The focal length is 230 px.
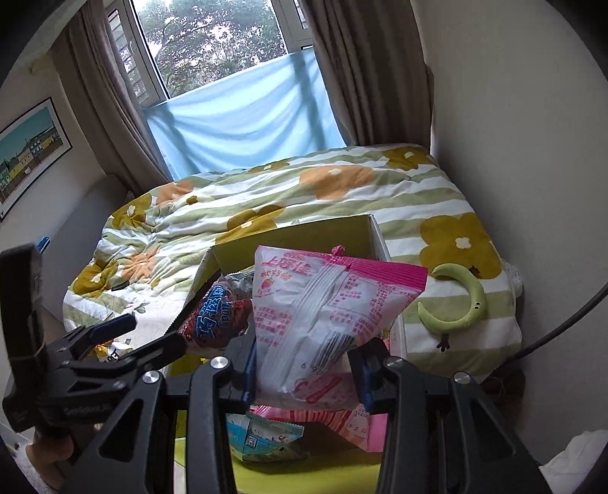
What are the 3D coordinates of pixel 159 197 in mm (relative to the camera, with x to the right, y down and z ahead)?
(-878, -377, 1175)

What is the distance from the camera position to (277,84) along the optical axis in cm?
108.3

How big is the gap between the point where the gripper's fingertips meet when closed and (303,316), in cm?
4.0

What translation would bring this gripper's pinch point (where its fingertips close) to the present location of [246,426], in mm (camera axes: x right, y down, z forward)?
(-57, 122, 46)

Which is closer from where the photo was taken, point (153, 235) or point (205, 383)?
point (205, 383)

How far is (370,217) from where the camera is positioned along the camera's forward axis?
28.8cm

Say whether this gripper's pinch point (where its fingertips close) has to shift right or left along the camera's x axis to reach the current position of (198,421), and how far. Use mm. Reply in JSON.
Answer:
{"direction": "left", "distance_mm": 31}

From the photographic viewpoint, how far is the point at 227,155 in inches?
56.24

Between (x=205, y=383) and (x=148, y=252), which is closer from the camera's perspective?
(x=205, y=383)

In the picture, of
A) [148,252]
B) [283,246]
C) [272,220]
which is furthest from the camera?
[148,252]

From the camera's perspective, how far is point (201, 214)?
0.985 meters

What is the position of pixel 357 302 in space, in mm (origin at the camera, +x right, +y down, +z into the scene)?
(22, 18, 94)

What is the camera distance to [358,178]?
0.854 meters

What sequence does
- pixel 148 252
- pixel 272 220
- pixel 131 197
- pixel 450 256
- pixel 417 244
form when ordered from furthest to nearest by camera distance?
pixel 131 197, pixel 148 252, pixel 272 220, pixel 417 244, pixel 450 256

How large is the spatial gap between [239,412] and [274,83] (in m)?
1.498

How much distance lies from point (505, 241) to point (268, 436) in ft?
2.890

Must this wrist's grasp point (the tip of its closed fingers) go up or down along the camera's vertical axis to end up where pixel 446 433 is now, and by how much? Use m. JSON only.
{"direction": "down", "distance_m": 0.021}

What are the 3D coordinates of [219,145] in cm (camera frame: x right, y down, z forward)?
(-58.4, -77.6, 137.0)

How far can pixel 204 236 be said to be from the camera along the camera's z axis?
37.01 inches

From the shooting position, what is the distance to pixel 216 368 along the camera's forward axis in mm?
72

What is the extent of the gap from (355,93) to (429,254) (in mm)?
922

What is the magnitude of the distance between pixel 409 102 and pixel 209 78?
3.905 ft

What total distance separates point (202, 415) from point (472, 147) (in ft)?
3.507

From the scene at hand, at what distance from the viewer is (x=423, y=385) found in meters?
0.062

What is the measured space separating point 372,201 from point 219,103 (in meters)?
1.155

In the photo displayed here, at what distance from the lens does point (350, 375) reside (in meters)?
0.085

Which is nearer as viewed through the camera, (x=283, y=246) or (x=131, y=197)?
(x=283, y=246)
